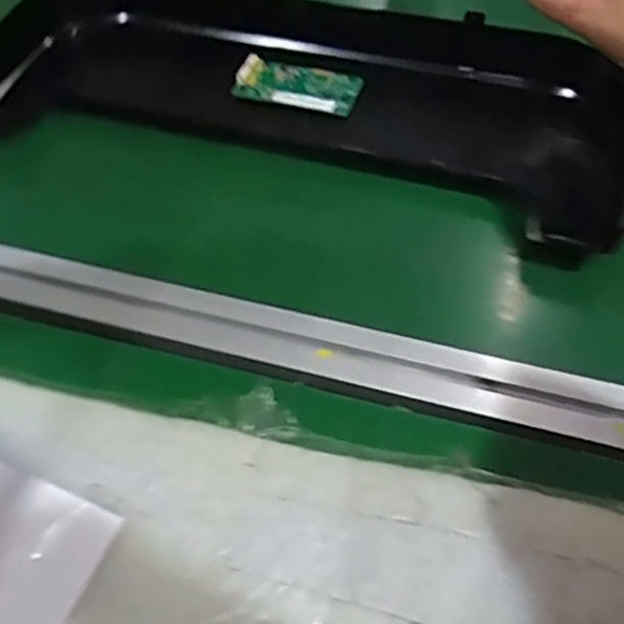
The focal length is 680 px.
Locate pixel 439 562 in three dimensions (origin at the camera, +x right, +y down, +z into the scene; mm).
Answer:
(60, 118, 318)

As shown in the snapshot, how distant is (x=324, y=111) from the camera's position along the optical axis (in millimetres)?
523

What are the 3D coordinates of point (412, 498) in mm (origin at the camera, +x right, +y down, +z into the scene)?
(50, 93, 336)

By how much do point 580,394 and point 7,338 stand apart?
0.34 m

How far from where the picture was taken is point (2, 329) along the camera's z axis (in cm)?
42.1

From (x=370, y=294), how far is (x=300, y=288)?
2.00 inches

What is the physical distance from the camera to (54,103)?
52.7cm

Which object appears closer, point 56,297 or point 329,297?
point 56,297

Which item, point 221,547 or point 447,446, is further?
point 447,446

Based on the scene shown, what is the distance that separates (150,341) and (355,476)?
0.15m

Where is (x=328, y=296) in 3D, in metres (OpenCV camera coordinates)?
(0.012, -0.011, 0.497)

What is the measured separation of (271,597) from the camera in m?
0.31

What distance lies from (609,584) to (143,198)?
15.17 inches

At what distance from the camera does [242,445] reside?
36.2 cm

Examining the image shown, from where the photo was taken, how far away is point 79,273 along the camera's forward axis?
447 mm

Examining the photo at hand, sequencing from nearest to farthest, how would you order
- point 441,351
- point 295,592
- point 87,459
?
point 295,592
point 87,459
point 441,351

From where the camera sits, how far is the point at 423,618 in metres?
0.30

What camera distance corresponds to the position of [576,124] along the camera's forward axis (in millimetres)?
528

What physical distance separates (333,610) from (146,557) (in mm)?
94

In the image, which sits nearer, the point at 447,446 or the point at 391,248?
the point at 447,446

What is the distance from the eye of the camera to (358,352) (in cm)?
40.3

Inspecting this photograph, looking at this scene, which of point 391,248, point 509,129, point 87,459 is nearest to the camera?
point 87,459

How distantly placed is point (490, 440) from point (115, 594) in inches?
8.16
